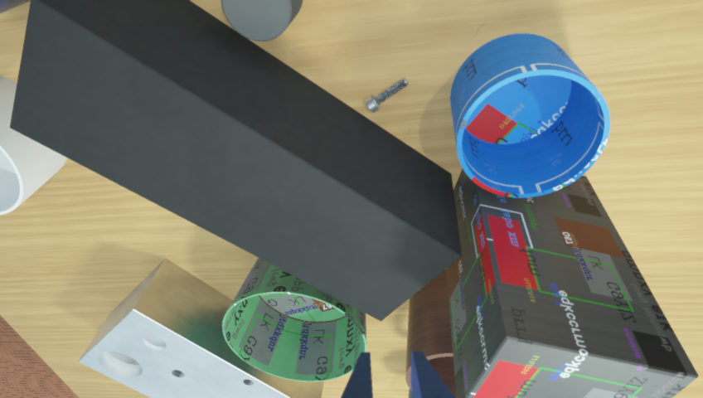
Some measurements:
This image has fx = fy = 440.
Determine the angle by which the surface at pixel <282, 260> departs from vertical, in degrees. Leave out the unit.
90

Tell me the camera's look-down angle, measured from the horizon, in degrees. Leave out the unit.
52

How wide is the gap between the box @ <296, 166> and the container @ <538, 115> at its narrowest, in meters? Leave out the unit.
0.032

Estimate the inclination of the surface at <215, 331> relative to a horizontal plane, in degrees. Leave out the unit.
90

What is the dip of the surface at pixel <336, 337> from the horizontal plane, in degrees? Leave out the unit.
83

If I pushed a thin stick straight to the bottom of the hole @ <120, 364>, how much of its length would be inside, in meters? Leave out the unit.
0.014

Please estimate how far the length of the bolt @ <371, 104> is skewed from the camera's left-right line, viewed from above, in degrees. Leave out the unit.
39

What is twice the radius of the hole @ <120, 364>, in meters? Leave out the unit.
0.045

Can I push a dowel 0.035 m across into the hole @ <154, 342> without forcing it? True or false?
false

